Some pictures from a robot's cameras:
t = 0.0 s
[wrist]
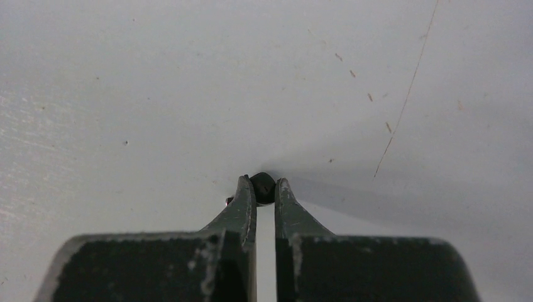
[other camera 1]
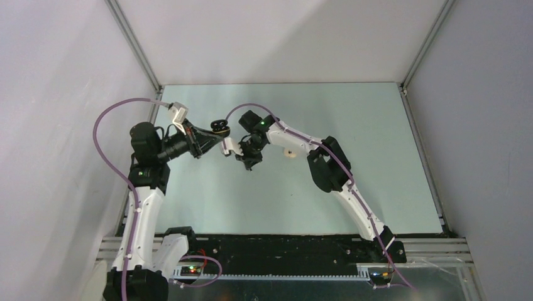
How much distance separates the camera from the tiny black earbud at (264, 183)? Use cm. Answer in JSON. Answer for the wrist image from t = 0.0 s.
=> {"value_cm": 13.2}
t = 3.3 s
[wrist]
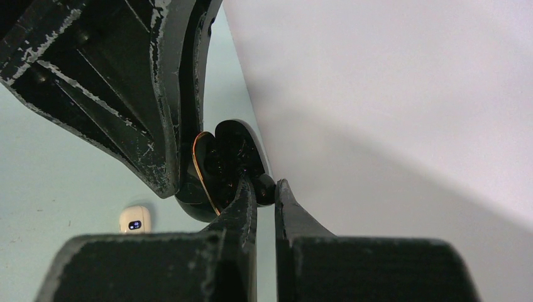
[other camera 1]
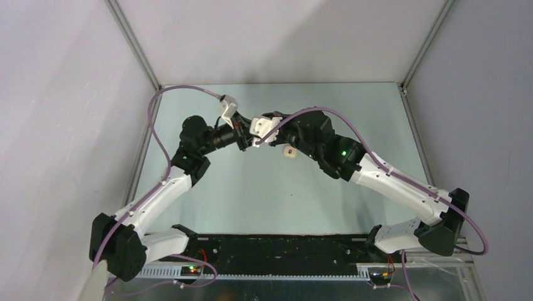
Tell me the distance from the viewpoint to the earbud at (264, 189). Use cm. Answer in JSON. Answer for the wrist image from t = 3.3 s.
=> {"value_cm": 12.1}
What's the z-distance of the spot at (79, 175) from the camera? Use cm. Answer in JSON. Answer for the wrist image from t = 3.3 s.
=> {"value_cm": 37.2}
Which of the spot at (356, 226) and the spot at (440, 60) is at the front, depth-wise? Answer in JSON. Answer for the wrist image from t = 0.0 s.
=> {"value": "spot at (440, 60)"}
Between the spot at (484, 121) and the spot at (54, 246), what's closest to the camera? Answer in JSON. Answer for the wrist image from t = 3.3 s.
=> {"value": "spot at (54, 246)"}
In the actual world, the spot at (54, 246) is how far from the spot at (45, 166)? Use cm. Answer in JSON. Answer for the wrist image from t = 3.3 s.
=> {"value_cm": 10.3}
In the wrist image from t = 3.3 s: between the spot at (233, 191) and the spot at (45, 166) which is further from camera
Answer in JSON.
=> {"value": "spot at (45, 166)"}
